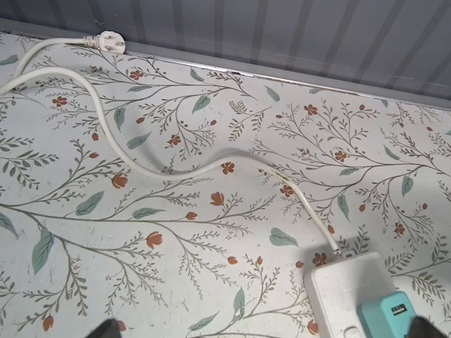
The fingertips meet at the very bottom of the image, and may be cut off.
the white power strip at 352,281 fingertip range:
201 millimetres.
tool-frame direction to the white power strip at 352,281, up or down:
Down.
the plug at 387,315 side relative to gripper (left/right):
Right.
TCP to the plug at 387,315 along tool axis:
85 millimetres.
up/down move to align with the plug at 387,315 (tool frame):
Down 100 millimetres.
